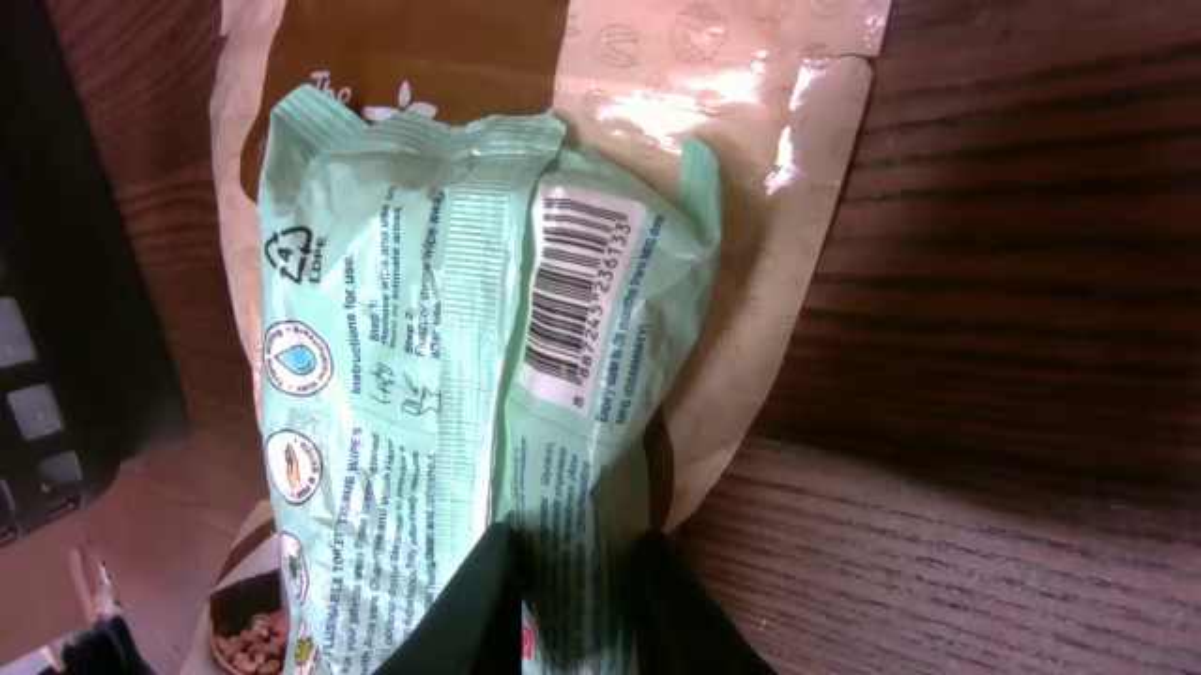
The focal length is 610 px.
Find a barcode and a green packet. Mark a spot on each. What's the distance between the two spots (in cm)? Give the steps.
Barcode: at (586, 222), depth ≈ 7.9 cm
Green packet: at (490, 272), depth ≈ 8.4 cm
Offset across the image ≈ 1.5 cm
Depth offset = 8.4 - 7.9 = 0.5 cm
Distance = √(offset across the image² + depth offset²) = √(1.5² + 0.5²) = 1.6 cm
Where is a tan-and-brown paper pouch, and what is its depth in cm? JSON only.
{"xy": [736, 72], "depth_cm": 8.4}
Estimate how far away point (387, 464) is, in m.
0.095
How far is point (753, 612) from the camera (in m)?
0.123
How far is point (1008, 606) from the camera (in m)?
0.093
